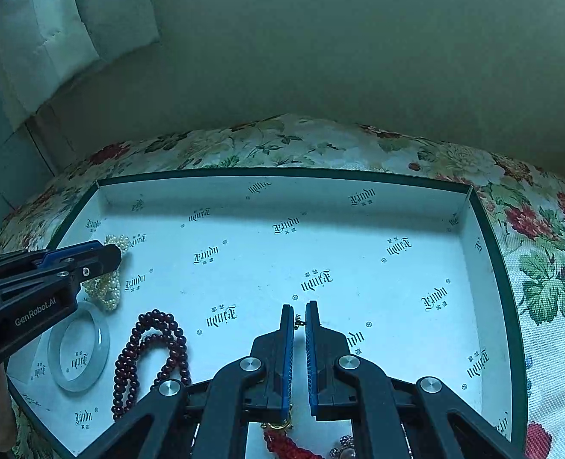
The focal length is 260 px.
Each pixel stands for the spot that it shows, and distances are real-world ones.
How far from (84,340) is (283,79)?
382 mm

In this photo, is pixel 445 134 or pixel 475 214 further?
pixel 445 134

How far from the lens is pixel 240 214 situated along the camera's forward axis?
7.72 inches

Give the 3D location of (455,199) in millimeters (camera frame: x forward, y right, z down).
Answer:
(149, 116, -22)

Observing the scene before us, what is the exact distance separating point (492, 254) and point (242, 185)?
17.0 centimetres

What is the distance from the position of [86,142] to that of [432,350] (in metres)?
0.677

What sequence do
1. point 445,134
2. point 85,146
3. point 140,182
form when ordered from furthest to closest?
point 85,146
point 445,134
point 140,182

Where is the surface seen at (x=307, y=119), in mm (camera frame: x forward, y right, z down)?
(304, 29, -136)

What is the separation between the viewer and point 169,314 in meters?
0.130

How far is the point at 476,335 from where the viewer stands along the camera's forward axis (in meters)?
0.109

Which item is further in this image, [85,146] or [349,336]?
[85,146]

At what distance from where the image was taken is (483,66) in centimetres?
23.2

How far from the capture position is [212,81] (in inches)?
13.79

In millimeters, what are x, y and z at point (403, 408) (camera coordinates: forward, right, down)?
(55, 33, 50)

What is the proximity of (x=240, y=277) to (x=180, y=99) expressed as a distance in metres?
0.358

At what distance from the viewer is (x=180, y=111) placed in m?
0.390

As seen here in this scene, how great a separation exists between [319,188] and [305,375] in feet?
0.383

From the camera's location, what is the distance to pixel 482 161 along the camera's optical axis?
0.247 meters

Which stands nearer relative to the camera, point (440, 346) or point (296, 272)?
point (440, 346)

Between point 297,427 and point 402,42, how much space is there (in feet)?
1.330

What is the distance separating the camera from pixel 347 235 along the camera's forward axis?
170mm

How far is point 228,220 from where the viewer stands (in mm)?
193

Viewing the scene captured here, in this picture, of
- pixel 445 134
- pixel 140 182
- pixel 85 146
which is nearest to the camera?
pixel 140 182
